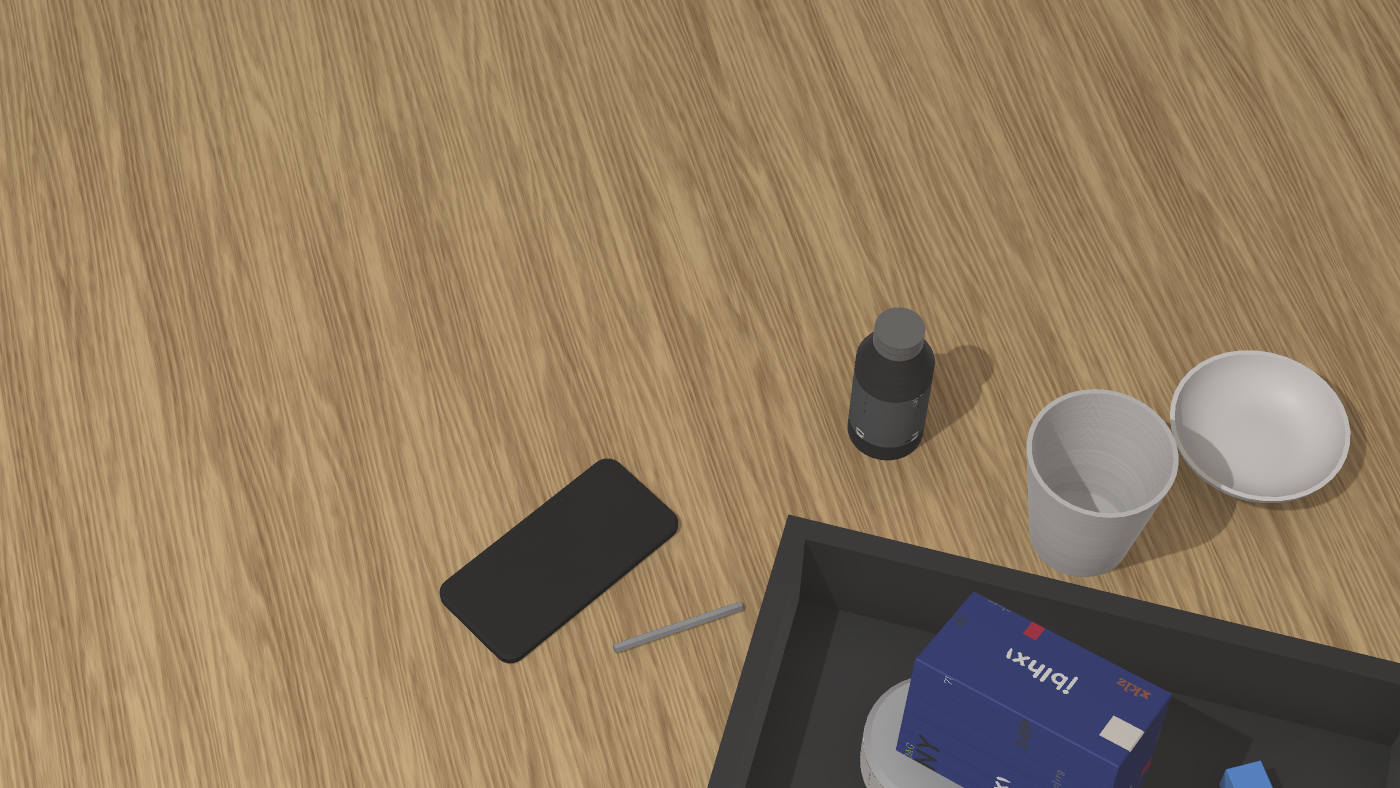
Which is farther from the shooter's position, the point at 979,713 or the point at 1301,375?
the point at 1301,375

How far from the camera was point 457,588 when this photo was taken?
1463mm

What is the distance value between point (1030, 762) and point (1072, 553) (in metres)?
0.189

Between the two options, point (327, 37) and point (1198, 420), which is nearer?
point (1198, 420)

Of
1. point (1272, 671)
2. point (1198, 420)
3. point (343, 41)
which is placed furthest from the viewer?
point (343, 41)

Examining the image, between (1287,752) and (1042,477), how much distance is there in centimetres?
21.5

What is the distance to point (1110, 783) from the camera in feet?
4.180

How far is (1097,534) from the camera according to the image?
1.422 metres

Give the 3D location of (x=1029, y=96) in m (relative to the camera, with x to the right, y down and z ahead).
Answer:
(0.227, -0.205, 1.693)

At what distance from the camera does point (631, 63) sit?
1.703m

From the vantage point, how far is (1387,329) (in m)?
1.589

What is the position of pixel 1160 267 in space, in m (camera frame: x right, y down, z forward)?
(0.302, -0.083, 1.613)

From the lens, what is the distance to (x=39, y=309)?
158.0 centimetres

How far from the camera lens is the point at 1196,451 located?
1.526 m

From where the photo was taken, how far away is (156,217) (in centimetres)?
162.3

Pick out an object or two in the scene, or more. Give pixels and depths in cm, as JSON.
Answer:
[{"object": "phone", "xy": [558, 560], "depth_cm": 147.5}, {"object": "bowl", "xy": [1259, 426], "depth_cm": 154.1}]

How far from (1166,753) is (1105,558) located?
0.121 meters

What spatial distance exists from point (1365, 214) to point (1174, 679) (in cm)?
39.5
